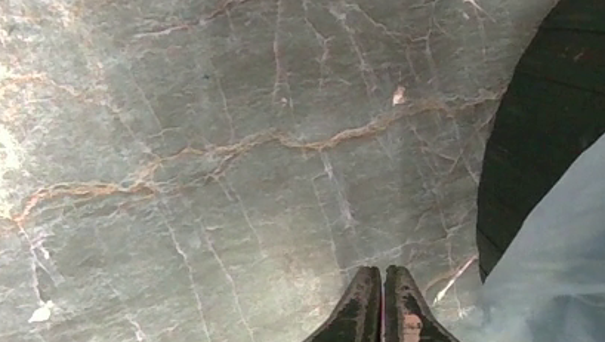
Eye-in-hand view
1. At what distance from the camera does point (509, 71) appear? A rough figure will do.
177 mm
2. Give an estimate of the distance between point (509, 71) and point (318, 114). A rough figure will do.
57 mm
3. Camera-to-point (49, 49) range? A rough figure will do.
150 mm
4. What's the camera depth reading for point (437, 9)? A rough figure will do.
167 mm
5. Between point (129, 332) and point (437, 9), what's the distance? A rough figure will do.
117 mm
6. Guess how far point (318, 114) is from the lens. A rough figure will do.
168 mm
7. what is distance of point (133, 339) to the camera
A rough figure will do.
174 mm
